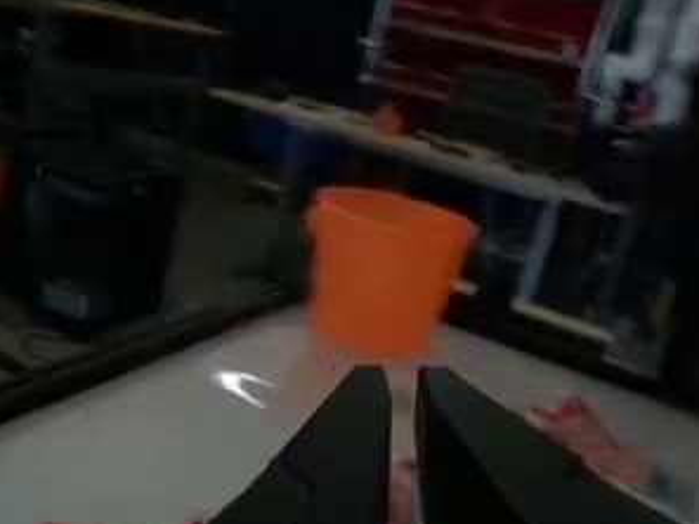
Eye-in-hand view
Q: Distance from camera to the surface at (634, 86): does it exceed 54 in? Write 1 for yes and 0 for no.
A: 1
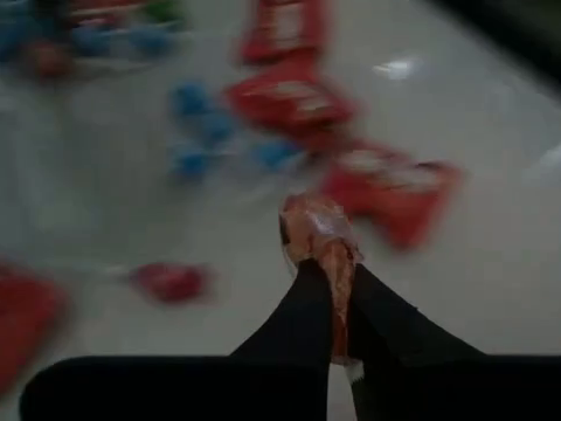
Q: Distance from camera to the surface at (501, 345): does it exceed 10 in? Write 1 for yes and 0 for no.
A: 0
